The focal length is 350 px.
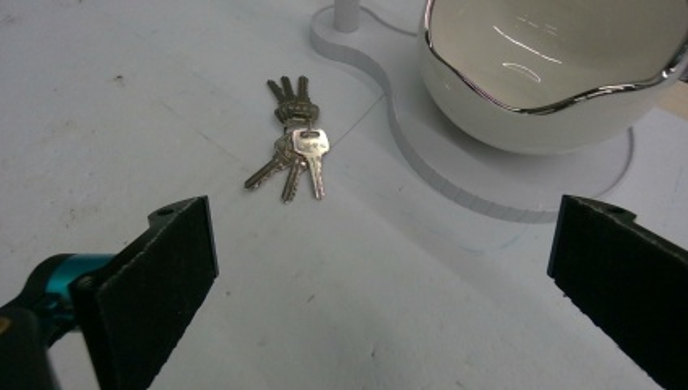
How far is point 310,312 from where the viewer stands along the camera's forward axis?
186 millimetres

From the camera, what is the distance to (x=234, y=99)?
0.847ft

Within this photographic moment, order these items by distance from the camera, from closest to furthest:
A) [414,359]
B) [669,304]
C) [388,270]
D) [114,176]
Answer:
1. [669,304]
2. [414,359]
3. [388,270]
4. [114,176]

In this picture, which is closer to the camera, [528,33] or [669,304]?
[669,304]

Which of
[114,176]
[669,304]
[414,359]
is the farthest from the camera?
[114,176]

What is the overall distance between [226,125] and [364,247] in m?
0.129

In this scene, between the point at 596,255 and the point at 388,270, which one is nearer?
the point at 596,255

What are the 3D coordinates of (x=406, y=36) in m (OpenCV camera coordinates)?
(0.051, -0.127, 0.283)

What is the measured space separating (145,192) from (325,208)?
11.2 cm

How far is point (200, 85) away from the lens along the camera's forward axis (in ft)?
0.867

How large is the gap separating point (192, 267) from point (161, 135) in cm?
19.0

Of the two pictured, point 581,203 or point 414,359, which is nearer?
point 581,203

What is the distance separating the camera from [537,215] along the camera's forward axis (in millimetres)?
210

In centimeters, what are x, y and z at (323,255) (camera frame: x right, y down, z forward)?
(-1.1, 3.5, 20.2)

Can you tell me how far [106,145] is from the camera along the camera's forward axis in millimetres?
234

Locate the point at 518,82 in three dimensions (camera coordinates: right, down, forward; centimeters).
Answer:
(12.5, -8.0, 25.1)

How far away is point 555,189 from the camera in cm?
21.2

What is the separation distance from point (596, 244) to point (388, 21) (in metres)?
0.268

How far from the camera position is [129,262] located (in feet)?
0.203

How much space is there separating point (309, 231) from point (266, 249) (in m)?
0.026

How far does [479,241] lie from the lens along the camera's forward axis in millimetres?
211

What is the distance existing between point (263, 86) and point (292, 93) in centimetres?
2.4

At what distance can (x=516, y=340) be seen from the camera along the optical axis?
0.184 metres
